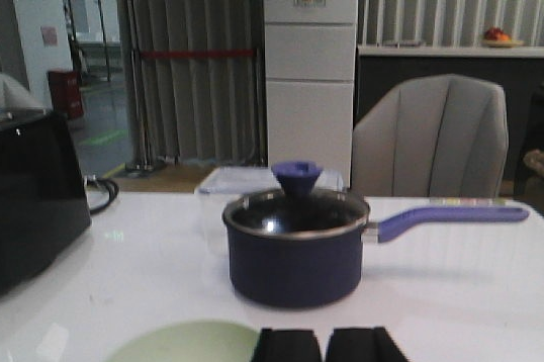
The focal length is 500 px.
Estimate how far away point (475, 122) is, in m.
1.482
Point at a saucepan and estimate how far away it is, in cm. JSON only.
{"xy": [295, 235], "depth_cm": 53.6}
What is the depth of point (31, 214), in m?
0.606
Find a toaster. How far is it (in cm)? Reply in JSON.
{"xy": [41, 212], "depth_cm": 62.9}
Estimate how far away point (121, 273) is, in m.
0.658
